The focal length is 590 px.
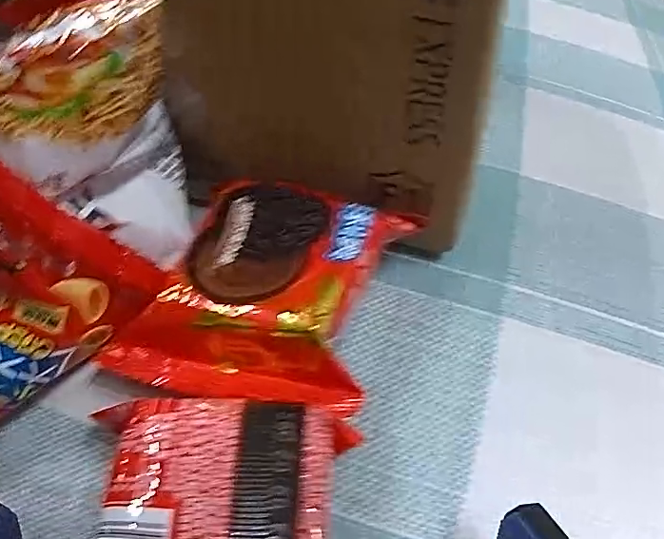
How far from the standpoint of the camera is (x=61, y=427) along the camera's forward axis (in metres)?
0.150

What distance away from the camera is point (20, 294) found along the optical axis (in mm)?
134

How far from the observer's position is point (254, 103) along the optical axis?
0.169m

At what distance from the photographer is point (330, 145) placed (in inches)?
6.83

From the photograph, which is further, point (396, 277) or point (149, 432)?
point (396, 277)

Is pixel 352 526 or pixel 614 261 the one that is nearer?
pixel 352 526

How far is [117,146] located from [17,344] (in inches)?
2.33

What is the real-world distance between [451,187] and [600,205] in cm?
9.2

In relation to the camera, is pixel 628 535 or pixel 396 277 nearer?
pixel 628 535

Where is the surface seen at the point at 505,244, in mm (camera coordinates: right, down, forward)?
(63, -10, 205)

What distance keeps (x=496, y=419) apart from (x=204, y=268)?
91 mm

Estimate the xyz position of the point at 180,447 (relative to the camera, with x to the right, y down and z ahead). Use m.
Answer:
(-0.033, 0.039, 0.121)

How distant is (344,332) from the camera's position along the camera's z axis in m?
0.176

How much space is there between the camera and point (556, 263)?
200 millimetres

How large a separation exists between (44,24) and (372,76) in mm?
88

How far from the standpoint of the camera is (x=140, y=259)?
0.541 feet

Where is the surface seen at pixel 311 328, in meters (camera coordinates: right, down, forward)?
(-0.005, 0.014, 0.141)

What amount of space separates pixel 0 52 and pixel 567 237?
198mm

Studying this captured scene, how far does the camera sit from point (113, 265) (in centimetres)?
15.7

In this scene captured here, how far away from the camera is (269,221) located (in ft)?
0.536
